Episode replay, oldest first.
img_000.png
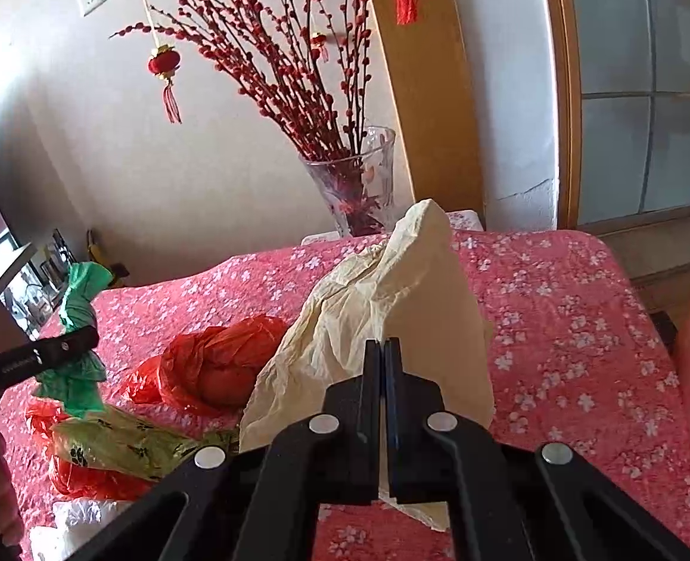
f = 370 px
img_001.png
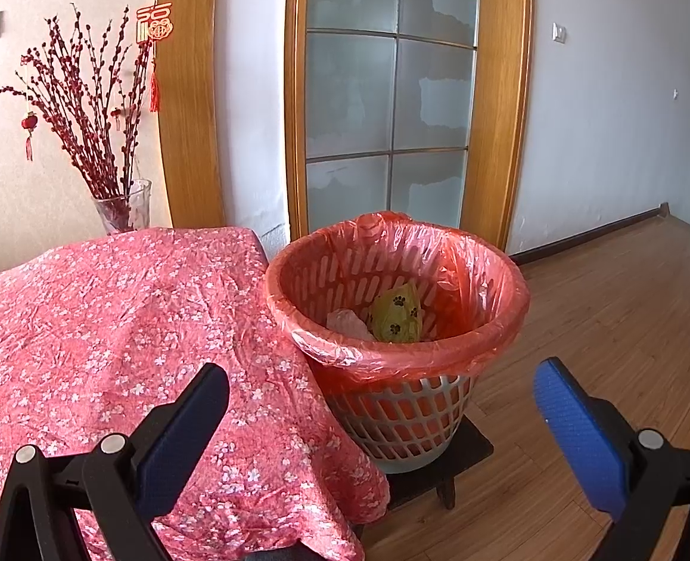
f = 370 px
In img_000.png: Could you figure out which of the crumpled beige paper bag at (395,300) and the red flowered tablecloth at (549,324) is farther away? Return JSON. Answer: {"result": "red flowered tablecloth"}
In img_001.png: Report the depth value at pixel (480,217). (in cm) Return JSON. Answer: {"result_cm": 168.6}
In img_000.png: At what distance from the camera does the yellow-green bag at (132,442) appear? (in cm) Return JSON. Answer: {"result_cm": 18.3}
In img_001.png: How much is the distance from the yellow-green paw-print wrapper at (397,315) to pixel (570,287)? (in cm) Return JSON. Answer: {"result_cm": 155.8}
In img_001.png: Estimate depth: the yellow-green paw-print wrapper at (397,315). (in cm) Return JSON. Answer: {"result_cm": 51.0}
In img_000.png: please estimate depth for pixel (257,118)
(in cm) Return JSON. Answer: {"result_cm": 74.4}
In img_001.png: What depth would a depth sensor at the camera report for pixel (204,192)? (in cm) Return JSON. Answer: {"result_cm": 96.8}
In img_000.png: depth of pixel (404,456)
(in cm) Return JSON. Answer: {"result_cm": 7.1}
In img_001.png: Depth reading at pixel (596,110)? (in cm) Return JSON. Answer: {"result_cm": 152.4}
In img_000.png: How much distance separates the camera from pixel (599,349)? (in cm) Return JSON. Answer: {"result_cm": 18.3}
